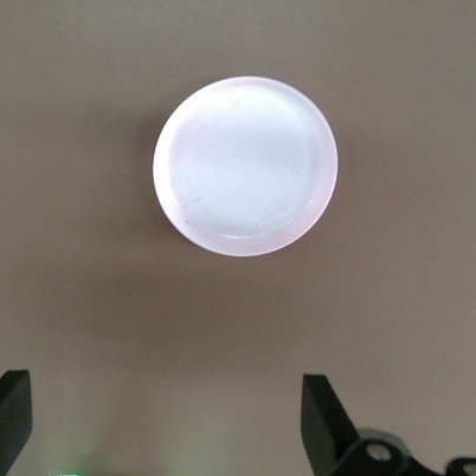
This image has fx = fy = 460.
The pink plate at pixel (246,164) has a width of 7.3 inches.
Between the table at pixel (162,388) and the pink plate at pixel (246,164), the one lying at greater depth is the table.
